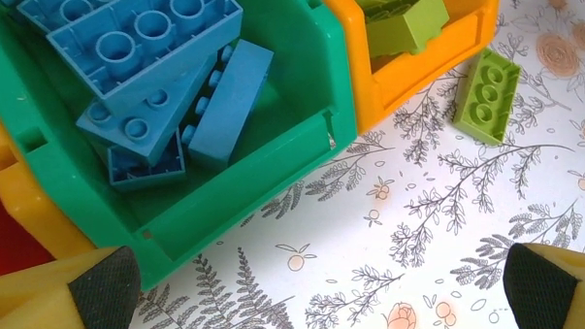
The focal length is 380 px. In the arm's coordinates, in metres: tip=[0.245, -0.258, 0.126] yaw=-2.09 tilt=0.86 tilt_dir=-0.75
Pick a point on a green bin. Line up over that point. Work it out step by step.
Green bin: pixel (291, 37)
Going straight down, the gripper lands at: (264, 269)
Error right in the picture ~ 0.001 m
Error up in the picture ~ 0.099 m
Picture right, in the arm's axes = (cos(yaw), sin(yaw)) = (cos(-2.09), sin(-2.09)) = (-0.496, -0.868)
Picture up, in the arm's axes = (-sin(yaw), cos(yaw)) = (0.868, -0.496)
Move = error right * picture right + error up * picture up = 0.001 * (-0.496, -0.868) + 0.099 * (0.868, -0.496) = (0.085, -0.050) m
Target = tip + move = (0.245, -0.258) + (0.085, -0.050) = (0.330, -0.308) m
Distance to move = sqrt(0.085**2 + (-0.050)**2) = 0.099 m
Already lined up (within 0.02 m)? 0.099 >= 0.02, so no
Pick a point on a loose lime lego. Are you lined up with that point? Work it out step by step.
Loose lime lego: pixel (487, 96)
Going straight down, the gripper lands at: (264, 269)
Error right in the picture ~ 0.145 m
Error up in the picture ~ 0.108 m
Picture right, in the arm's axes = (cos(yaw), sin(yaw)) = (cos(-2.09), sin(-2.09)) = (-0.496, -0.868)
Picture up, in the arm's axes = (-sin(yaw), cos(yaw)) = (0.868, -0.496)
Move = error right * picture right + error up * picture up = 0.145 * (-0.496, -0.868) + 0.108 * (0.868, -0.496) = (0.022, -0.179) m
Target = tip + move = (0.245, -0.258) + (0.022, -0.179) = (0.267, -0.437) m
Distance to move = sqrt(0.022**2 + (-0.179)**2) = 0.180 m
Lined up (within 0.02 m)? 0.180 >= 0.02, so no
